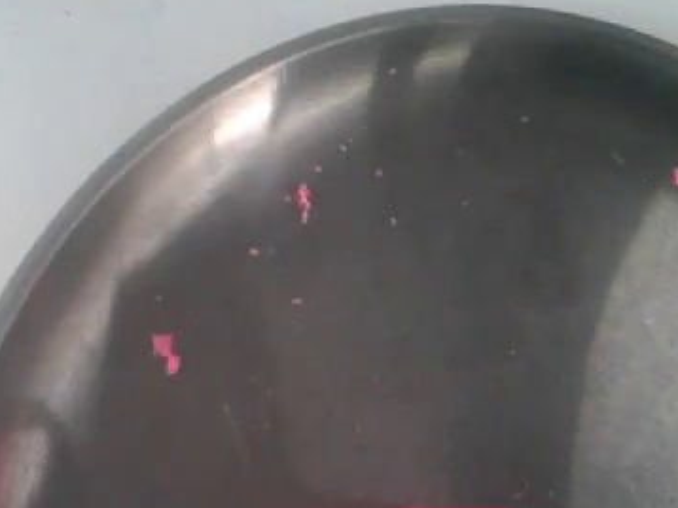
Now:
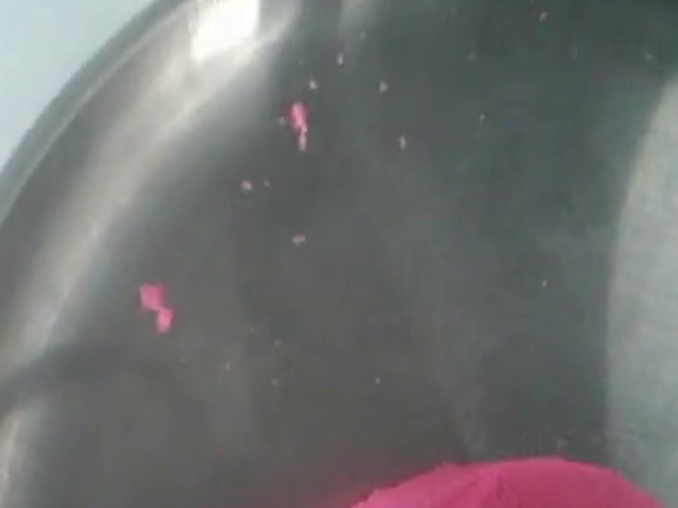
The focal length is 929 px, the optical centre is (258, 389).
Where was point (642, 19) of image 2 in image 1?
[614, 126]
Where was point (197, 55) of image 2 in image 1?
[218, 142]
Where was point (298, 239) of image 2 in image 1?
[296, 301]
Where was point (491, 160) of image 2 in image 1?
[471, 241]
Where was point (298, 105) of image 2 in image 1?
[303, 186]
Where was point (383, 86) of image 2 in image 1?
[379, 172]
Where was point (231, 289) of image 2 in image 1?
[234, 342]
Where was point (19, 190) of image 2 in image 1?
[57, 248]
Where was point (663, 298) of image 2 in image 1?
[619, 373]
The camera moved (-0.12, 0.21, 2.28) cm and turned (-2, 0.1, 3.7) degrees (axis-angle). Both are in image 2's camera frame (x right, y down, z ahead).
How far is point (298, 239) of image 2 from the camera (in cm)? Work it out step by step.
Match in image 1: (296, 301)
Lens distortion: small
Without the rotation = (296, 301) rotated by (2, -0.1, -3.7) degrees = (288, 266)
Parallax in y = 266 - 239 = 27 px
Pixels from centre = 266 - 389 = -123 px
Depth = (focal length × move down - pixels from centre × move ahead) / parallax = (929 × 0.21 - (-123) × 2.28) / 27 = (195.09 - (-280.44)) / 27 = 475.53 / 27 = 17.6 cm
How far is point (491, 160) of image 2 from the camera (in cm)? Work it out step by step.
Match in image 1: (471, 241)
Lens distortion: small
Without the rotation = (471, 241) rotated by (2, -0.1, -3.7) degrees = (460, 194)
Parallax in y = 194 - 160 = 34 px
Pixels from centre = 194 - 389 = -195 px
Depth = (focal length × move down - pixels from centre × move ahead) / parallax = (929 × 0.21 - (-195) × 2.28) / 34 = (195.09 - (-444.6)) / 34 = 639.69 / 34 = 18.8 cm
